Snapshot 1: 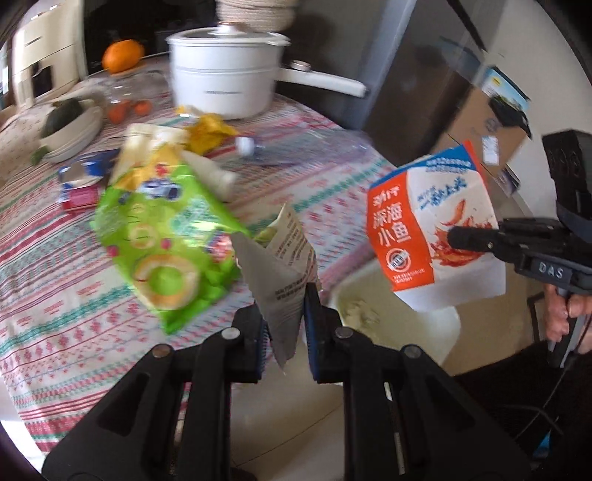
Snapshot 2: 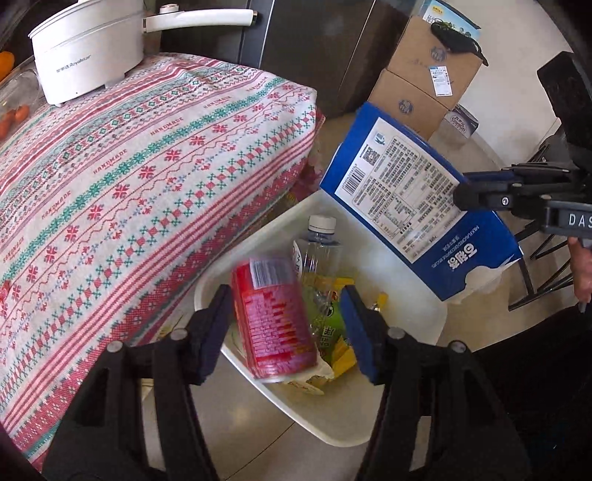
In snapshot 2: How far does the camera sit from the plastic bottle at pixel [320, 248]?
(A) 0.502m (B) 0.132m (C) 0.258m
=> C
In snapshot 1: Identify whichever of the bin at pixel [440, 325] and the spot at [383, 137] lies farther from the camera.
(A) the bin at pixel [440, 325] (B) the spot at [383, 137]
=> B
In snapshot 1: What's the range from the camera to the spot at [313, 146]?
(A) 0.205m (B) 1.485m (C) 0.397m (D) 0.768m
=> C
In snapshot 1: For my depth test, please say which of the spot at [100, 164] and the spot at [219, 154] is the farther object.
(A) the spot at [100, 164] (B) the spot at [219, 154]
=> B
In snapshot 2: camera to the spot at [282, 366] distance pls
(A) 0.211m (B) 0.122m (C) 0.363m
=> B
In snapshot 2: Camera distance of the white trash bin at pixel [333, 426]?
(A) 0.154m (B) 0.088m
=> A
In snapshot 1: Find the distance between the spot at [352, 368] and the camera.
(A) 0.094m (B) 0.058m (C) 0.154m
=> B
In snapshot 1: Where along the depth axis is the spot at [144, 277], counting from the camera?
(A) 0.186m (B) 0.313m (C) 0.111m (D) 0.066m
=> A
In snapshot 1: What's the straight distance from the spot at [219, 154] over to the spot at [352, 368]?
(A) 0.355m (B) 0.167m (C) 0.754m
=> A
